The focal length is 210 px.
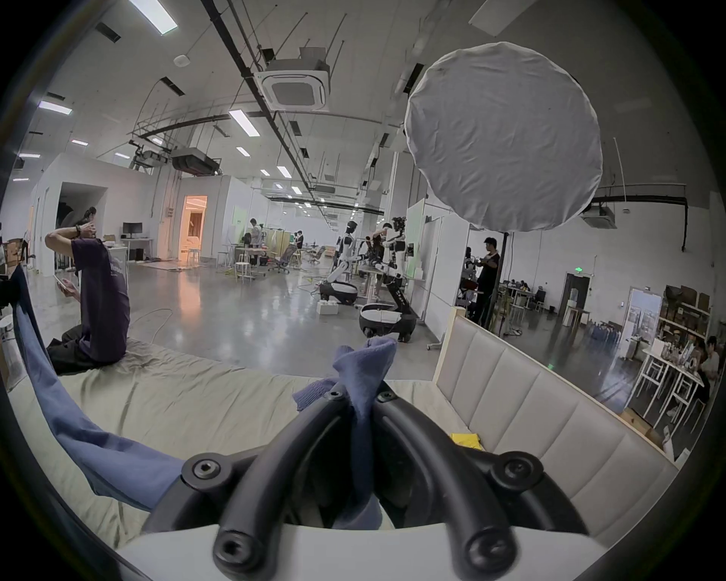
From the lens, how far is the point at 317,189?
21.812ft

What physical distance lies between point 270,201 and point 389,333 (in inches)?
243.91

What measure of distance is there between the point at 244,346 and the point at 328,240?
5.135 metres

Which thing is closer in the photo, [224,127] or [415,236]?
[415,236]

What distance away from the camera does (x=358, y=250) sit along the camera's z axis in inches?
157.07

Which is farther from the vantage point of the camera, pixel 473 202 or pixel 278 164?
pixel 278 164

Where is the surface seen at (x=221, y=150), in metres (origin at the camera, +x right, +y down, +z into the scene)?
(-4.662, -4.612, 5.059)

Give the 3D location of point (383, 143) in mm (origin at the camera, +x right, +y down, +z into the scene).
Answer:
(628, -4495, 5534)

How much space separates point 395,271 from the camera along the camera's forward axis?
245.5cm

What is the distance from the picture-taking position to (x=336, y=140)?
18.836 feet

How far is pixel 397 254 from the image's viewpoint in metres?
2.446

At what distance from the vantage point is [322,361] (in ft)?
6.507

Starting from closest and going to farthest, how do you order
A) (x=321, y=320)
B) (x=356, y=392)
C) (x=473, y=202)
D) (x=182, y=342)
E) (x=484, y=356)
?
(x=356, y=392) → (x=484, y=356) → (x=473, y=202) → (x=182, y=342) → (x=321, y=320)

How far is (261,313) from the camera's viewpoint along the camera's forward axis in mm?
2961

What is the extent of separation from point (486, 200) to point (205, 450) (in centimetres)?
134.4

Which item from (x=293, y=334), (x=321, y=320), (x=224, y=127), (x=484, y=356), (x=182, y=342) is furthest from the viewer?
(x=224, y=127)

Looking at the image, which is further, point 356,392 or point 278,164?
point 278,164

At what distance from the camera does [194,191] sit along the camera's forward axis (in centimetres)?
520.4

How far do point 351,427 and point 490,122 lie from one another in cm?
93.8

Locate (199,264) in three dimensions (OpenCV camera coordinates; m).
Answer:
(-5.147, -0.812, 5.446)

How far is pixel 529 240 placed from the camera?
6289 millimetres

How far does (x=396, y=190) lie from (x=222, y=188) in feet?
17.875

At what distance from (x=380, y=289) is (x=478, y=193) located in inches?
172.94
